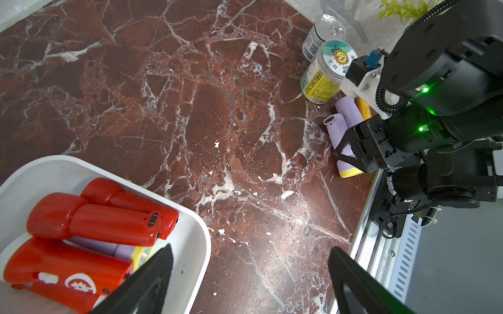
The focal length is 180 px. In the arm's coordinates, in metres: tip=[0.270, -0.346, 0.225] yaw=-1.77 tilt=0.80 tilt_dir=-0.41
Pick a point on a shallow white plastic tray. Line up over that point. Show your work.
Shallow white plastic tray: pixel (53, 173)
Going straight down, the gripper lands at: (223, 228)
Error right in the picture ~ -0.226 m
Error up in the picture ~ 0.070 m
Picture right, in the arm's axes = (cos(yaw), sin(yaw)) = (cos(-1.77), sin(-1.77)) = (-0.198, -0.980)
Picture up, in the arm's axes = (-sin(yaw), cos(yaw)) = (0.980, -0.198)
Move = error right * picture right + error up * picture up = -0.226 * (-0.198, -0.980) + 0.070 * (0.980, -0.198) = (0.113, 0.208) m
Goal = tip + move = (0.270, -0.346) + (0.113, 0.208) = (0.383, -0.138) m
Length of the move = sqrt(0.113**2 + 0.208**2) = 0.237 m
Already lined up (within 0.02 m)? 0.237 >= 0.02, so no
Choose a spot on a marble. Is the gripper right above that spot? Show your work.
Marble: pixel (158, 89)
Going straight down, the gripper lands at: (223, 228)
Error right in the picture ~ -0.131 m
Error up in the picture ~ 0.231 m
Picture right, in the arm's axes = (cos(yaw), sin(yaw)) = (cos(-1.77), sin(-1.77)) = (-0.198, -0.980)
Picture up, in the arm's axes = (-sin(yaw), cos(yaw)) = (0.980, -0.198)
Move = error right * picture right + error up * picture up = -0.131 * (-0.198, -0.980) + 0.231 * (0.980, -0.198) = (0.252, 0.083) m
Goal = tip + move = (0.270, -0.346) + (0.252, 0.083) = (0.522, -0.263) m
Length of the move = sqrt(0.252**2 + 0.083**2) = 0.265 m
Lined up (within 0.02 m)? 0.265 >= 0.02, so no
